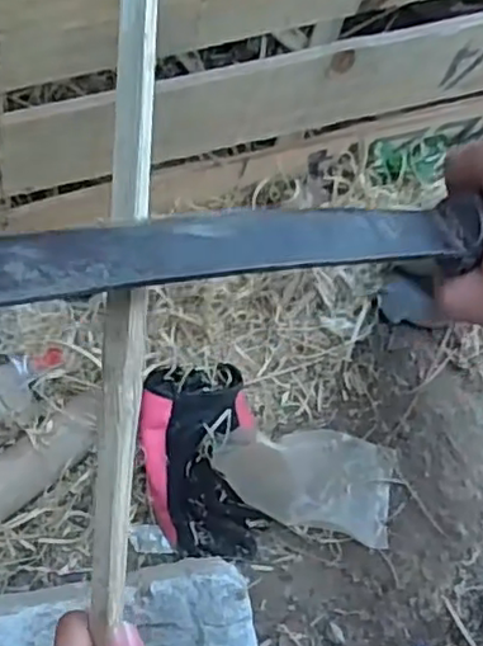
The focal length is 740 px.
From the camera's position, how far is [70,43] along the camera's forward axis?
401mm

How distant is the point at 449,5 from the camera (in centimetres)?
85.3

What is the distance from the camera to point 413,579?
2.137 ft

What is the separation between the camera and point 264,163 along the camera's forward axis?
0.666 m

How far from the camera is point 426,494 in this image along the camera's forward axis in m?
0.680

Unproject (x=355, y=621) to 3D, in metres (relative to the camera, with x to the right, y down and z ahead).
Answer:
(0.101, 0.263, 0.627)

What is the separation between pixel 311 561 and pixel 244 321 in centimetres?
21.7

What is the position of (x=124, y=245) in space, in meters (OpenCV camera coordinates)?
(-0.048, -0.029, 0.305)

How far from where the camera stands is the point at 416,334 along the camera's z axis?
729mm

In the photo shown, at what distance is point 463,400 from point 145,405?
309 millimetres

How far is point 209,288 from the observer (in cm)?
63.5

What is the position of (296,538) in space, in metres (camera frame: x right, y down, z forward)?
(0.048, 0.191, 0.634)

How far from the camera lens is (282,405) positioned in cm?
66.4

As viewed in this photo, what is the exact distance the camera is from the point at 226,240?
324 millimetres

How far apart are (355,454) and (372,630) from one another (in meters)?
0.155

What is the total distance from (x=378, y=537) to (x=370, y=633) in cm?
8.5
